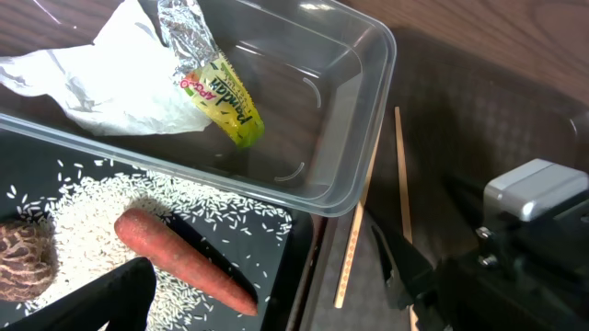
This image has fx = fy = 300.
**Teleop check — nudging the hand 0.2 m forward, would it still be short of the black tray @ column 29, row 165? Reply YES or NO.**
NO

**Give the along-axis distance from the fingertip plane to the white napkin @ column 105, row 78.**
Approximately 0.167 m

**To get my fingers lined up with the black tray @ column 29, row 165, which way and how far do I move sideways?**
0.206 m left

**Sideways distance, fingertips to the white napkin @ column 105, row 78?**
0.149 m left

**What is the current distance between the fingertips and the carrot @ column 154, row 242?**
Approximately 0.166 m

**Do the fingers need to come up or go down in the wrist cam's view to aim at the white napkin @ column 105, row 78?**
Up

